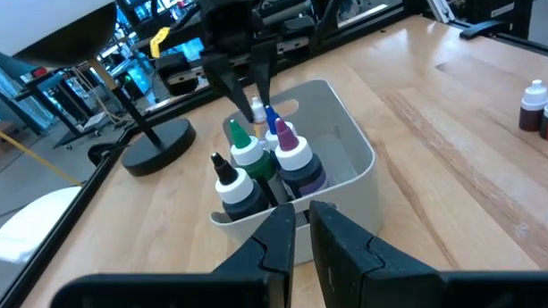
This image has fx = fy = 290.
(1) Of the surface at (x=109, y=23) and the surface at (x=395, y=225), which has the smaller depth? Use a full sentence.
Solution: Of the two, the surface at (x=109, y=23) and the surface at (x=395, y=225), the one nearest the camera is the surface at (x=395, y=225).
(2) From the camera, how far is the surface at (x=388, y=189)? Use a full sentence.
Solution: The surface at (x=388, y=189) appears at a camera distance of 11.6 inches.
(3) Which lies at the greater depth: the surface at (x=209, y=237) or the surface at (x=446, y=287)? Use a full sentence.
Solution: Of the surface at (x=209, y=237) and the surface at (x=446, y=287), the more remote from the camera is the surface at (x=209, y=237).
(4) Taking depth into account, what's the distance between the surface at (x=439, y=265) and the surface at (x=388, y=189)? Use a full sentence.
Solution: The straight-line distance between the surface at (x=439, y=265) and the surface at (x=388, y=189) is 3.6 inches.
